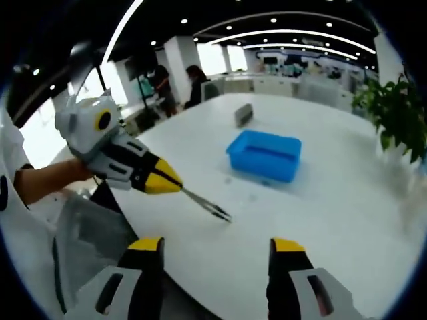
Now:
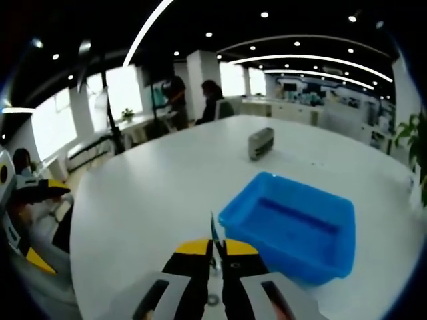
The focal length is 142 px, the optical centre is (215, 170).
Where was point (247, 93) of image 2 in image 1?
[228, 70]
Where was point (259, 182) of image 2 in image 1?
[243, 135]
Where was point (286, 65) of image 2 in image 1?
[265, 40]
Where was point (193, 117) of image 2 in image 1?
[179, 99]
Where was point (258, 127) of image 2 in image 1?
[241, 103]
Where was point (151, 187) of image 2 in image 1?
[173, 153]
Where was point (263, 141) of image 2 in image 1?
[245, 113]
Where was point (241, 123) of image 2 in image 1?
[227, 101]
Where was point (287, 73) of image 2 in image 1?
[267, 46]
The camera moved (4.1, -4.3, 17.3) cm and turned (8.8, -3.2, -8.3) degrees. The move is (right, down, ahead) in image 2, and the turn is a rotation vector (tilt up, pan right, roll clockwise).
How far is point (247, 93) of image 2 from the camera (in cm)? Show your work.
Same point in image 1: (228, 70)
Lens distortion: too large to triangulate
Depth ≈ 530.9 cm
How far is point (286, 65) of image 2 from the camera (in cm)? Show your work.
Same point in image 1: (265, 40)
Lens distortion: too large to triangulate
Depth ≈ 410.0 cm
